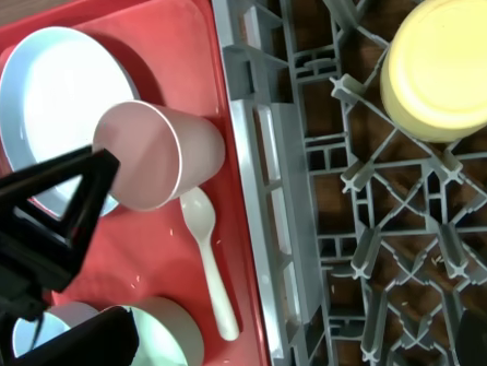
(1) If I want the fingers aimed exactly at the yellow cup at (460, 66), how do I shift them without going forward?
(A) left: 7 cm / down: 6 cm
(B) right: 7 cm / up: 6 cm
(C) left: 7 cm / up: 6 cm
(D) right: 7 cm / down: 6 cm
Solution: (B) right: 7 cm / up: 6 cm
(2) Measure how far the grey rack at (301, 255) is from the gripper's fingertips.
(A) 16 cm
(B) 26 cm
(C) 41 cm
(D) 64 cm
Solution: (A) 16 cm
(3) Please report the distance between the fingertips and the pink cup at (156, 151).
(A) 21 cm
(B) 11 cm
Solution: (A) 21 cm
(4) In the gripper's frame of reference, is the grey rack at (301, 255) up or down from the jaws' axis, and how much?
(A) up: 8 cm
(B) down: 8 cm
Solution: (B) down: 8 cm
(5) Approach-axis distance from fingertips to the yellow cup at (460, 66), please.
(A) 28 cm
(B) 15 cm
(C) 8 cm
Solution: (C) 8 cm
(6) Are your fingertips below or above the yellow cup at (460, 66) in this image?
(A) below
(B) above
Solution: (A) below
